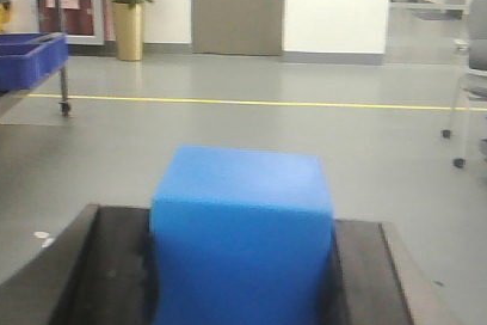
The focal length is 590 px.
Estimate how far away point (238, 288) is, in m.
0.106
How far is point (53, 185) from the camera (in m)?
2.720
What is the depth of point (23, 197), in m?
2.604
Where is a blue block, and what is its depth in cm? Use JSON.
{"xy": [241, 218], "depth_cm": 10.4}
